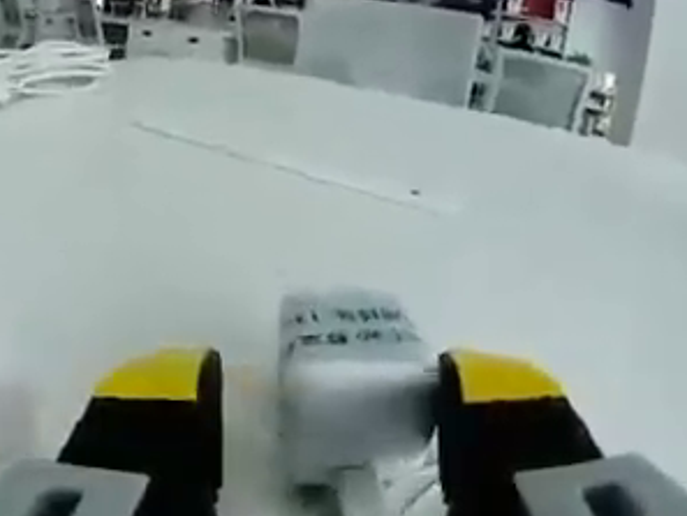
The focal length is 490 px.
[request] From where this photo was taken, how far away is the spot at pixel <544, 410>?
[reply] 8.4 cm
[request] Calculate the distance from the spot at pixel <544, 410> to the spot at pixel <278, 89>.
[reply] 73.3 cm
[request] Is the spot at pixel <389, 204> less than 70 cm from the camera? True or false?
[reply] True
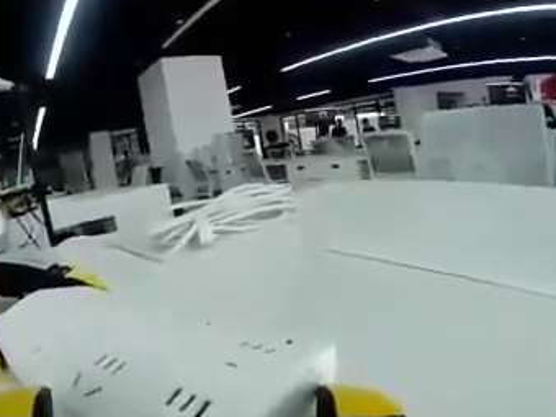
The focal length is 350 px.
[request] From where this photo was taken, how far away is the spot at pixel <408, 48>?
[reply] 435.8 cm
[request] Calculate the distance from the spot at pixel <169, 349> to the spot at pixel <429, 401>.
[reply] 11.4 cm
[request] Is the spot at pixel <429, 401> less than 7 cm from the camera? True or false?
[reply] False
